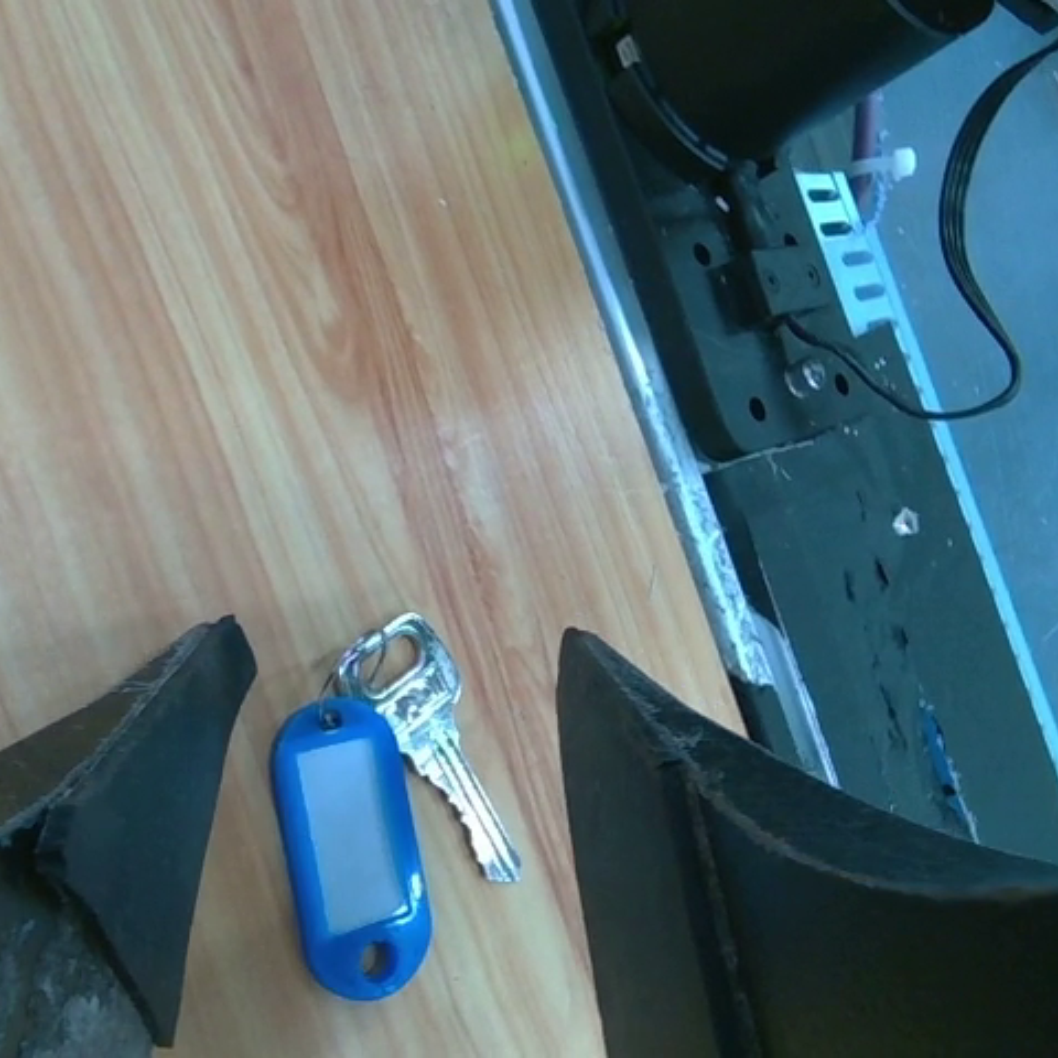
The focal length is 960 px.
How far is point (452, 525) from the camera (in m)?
0.186
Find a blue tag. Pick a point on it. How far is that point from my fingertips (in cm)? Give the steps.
Where the fingertips would meet: pixel (389, 650), depth: about 14.9 cm
Blue tag: pixel (338, 776), depth: about 15.6 cm
Forward = object depth - fingertip depth = 15.6 - 14.9 = 0.7 cm
Right of the fingertips: about -0.8 cm
Down from the fingertips: about 2.2 cm
Straight-line distance = sqrt(forward^2 + right^2 + down^2) = sqrt(0.7^2 + (-0.8)^2 + 2.2^2) = 2.4 cm
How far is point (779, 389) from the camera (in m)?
0.241
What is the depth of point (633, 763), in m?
0.102
